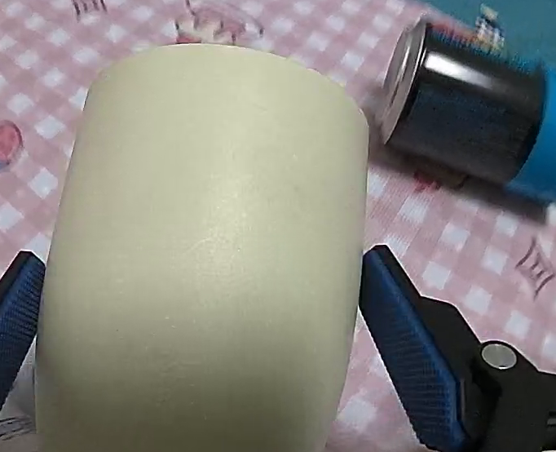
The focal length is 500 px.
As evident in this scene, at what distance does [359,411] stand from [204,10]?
24.0cm

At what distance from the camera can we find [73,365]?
87 millimetres

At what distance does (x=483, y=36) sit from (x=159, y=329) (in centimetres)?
86.8

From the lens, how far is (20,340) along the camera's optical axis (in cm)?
9.2

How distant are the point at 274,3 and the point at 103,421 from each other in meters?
0.28

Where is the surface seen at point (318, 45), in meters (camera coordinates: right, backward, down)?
(0.026, -0.284, -0.106)

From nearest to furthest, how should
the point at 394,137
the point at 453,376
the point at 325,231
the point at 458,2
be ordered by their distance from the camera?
the point at 453,376, the point at 325,231, the point at 394,137, the point at 458,2

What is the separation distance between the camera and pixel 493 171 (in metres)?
0.22

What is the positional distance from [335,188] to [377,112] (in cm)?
17.4

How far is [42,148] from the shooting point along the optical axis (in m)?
0.22

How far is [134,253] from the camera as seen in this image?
0.292 ft

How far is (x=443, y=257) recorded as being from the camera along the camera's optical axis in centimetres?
22.7

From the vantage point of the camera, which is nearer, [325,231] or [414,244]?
[325,231]

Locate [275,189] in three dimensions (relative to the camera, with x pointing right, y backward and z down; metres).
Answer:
(-0.001, -0.095, -0.007)

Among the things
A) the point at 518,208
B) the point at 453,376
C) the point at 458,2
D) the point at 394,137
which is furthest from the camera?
the point at 458,2

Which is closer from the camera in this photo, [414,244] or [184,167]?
[184,167]

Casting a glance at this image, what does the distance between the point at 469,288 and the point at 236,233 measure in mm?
166

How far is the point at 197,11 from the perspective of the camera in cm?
28.4

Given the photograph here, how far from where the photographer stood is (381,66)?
28.3 cm

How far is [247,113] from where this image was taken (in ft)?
0.32

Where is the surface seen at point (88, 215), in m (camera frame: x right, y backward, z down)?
(-0.037, -0.095, -0.001)

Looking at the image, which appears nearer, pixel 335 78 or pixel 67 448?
pixel 67 448

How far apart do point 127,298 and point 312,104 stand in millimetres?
54
